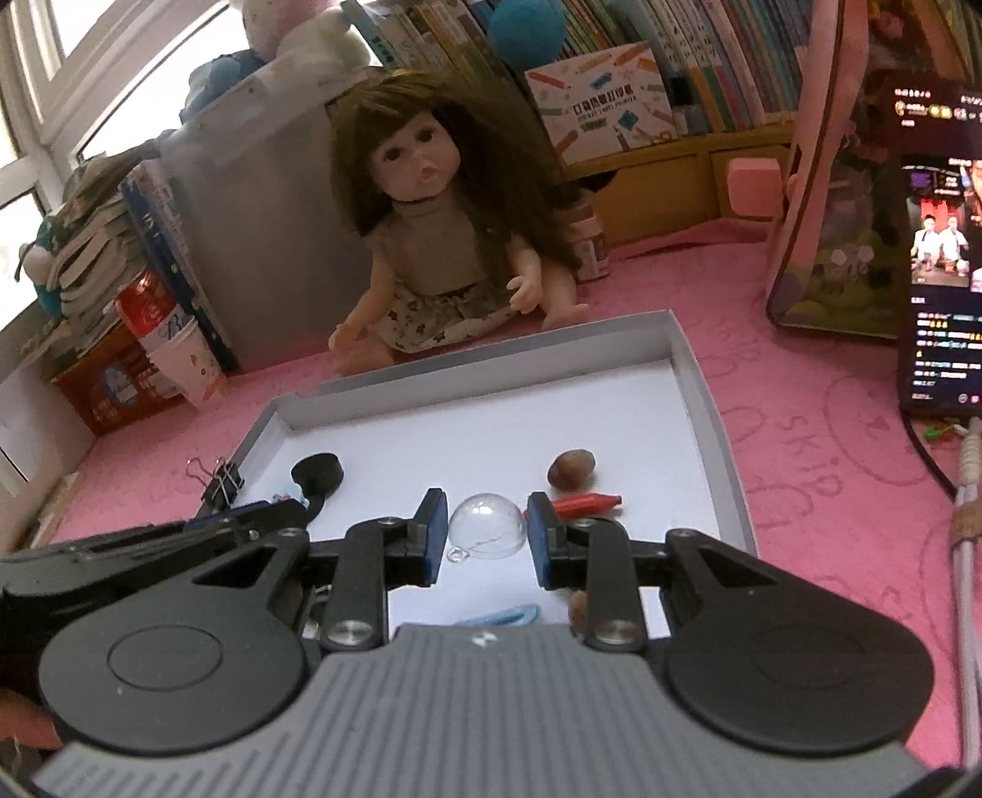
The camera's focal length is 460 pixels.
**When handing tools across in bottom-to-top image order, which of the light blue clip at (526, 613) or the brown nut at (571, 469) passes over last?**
the brown nut

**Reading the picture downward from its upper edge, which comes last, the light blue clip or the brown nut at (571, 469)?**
the light blue clip

